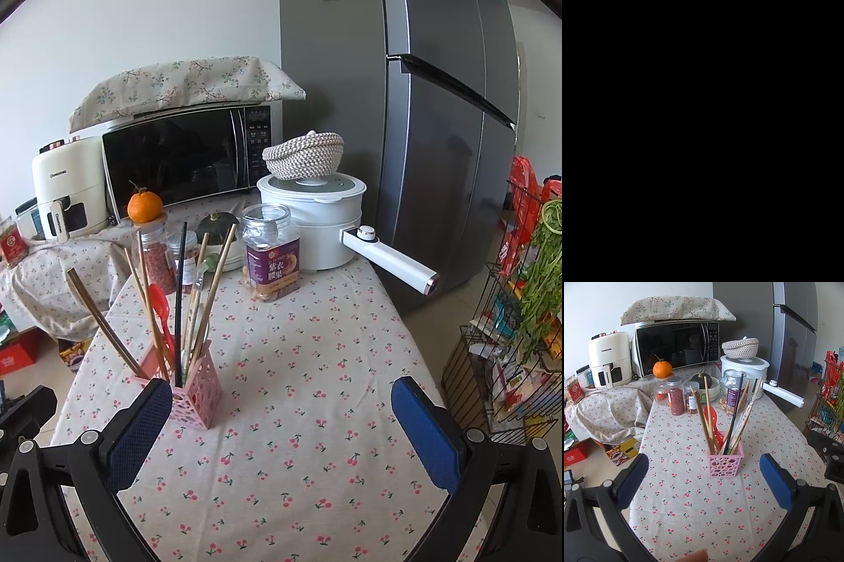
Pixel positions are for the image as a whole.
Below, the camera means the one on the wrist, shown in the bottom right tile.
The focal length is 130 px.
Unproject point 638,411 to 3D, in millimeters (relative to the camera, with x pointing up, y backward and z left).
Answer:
(52, -630, 343)

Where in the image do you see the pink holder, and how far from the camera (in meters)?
(725, 465), 0.281 meters

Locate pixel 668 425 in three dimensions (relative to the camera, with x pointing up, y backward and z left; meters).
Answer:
(-0.012, -0.478, 0.130)

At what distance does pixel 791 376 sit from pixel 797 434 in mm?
514

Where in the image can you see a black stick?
(734, 415)

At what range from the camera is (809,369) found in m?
0.896

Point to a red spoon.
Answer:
(714, 422)

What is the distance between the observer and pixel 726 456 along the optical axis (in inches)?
10.04

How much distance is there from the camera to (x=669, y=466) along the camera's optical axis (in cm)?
34.7

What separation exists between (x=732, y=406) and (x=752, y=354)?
254mm

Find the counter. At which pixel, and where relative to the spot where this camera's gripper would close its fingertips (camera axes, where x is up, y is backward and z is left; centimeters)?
[687,508], offset (-16.7, -12.2, 3.5)

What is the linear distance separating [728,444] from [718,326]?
0.654 meters

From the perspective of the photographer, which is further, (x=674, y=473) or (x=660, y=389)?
(x=660, y=389)

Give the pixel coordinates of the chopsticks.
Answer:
[701,414]

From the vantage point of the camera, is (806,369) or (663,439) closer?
(663,439)

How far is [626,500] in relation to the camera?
6.6cm

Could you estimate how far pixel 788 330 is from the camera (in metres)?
0.462

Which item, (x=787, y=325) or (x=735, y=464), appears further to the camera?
(x=787, y=325)

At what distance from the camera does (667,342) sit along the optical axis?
52.9 centimetres

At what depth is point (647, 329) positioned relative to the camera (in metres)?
0.440

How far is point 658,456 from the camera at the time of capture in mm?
372

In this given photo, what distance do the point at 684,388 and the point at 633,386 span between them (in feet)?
1.026
